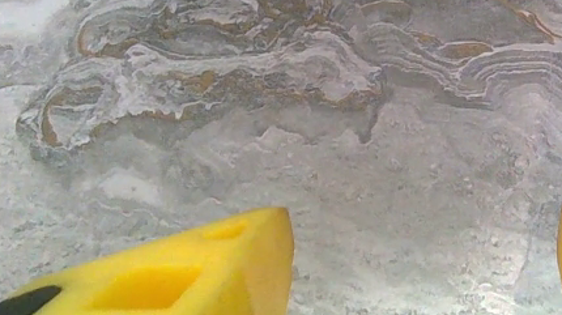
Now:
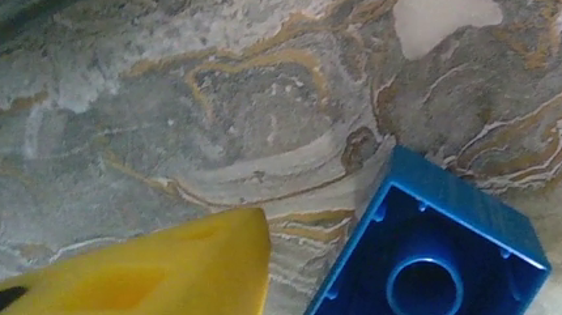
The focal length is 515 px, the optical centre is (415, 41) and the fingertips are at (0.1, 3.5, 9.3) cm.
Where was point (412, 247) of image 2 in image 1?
out of view
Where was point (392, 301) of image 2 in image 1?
out of view
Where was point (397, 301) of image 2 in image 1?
out of view
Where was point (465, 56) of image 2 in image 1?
out of view
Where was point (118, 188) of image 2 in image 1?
[495, 11]
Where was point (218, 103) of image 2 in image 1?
out of view
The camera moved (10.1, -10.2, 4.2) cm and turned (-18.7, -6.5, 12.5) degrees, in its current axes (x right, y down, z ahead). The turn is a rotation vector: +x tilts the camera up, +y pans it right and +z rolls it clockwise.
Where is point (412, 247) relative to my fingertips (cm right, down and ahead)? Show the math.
Match in image 1: out of view, so can't triangulate
Depth: about 9.0 cm
Right of the camera = (x - centre x) * depth / focal length = (412 - 415) * 9.0 / 515 = -0.1 cm
Down from the camera = (y - centre y) * depth / focal length = (247 - 41) * 9.0 / 515 = 3.6 cm
From the fingertips = (right, down, depth) - fingertips = (-0.1, 3.6, 9.0) - (0.1, 3.5, 9.3) = (-0.2, 0.1, -0.3) cm
If I closed now, would that point be between the fingertips? yes
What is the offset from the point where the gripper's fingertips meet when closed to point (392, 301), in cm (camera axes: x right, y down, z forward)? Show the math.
Match in image 1: out of view, so can't triangulate
Depth: about 8.7 cm
Right of the camera = (x - centre x) * depth / focal length = (392 - 415) * 8.7 / 515 = -0.4 cm
Down from the camera = (y - centre y) * depth / focal length = (301 - 41) * 8.7 / 515 = 4.4 cm
From the fingertips = (right, down, depth) - fingertips = (-0.4, 4.4, 8.7) - (0.1, 3.5, 9.3) = (-0.5, 0.9, -0.6) cm
If I closed now, would that point be between the fingertips? yes
